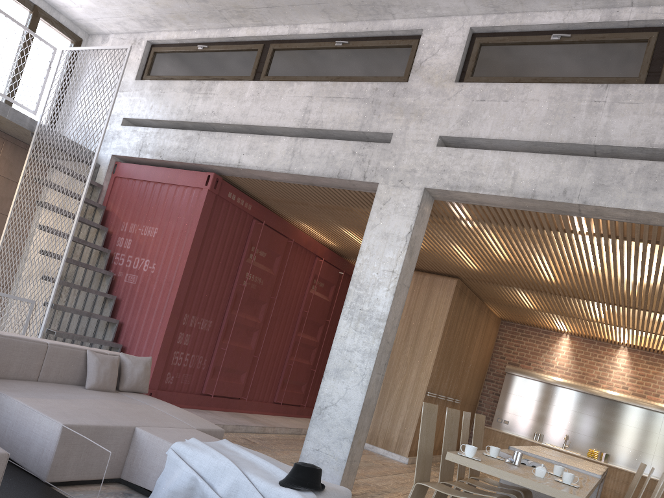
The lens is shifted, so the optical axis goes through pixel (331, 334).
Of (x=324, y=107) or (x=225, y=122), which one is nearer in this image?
(x=324, y=107)

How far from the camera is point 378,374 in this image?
5849 mm

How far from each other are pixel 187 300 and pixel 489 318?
6.91 m

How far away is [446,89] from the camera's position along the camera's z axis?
19.2 feet

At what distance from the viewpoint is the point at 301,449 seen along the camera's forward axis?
791 centimetres

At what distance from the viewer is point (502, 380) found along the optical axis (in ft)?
42.0

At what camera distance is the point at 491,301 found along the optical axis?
11.1 m

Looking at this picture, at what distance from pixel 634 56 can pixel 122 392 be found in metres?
5.61

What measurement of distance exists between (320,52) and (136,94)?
2.94 meters

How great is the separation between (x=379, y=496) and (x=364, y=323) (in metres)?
1.97

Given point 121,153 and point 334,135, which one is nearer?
point 334,135

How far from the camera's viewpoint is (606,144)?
198 inches

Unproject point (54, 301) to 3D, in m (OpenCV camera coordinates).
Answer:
(-3.99, -0.48, 8.17)

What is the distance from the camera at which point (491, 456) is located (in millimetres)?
5043

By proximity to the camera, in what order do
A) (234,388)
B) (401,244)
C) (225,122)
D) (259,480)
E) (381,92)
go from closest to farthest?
(259,480)
(401,244)
(381,92)
(225,122)
(234,388)

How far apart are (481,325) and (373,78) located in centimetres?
636

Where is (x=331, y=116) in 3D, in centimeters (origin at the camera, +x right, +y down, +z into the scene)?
(0, -249, 647)

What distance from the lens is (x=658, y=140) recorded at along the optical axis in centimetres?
485

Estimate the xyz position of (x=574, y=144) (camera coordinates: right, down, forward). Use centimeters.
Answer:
(222, -174, 520)

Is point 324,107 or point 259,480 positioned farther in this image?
point 324,107

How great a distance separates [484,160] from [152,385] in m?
4.75

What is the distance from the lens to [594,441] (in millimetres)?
11374

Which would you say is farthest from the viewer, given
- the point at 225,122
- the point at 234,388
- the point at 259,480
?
the point at 234,388
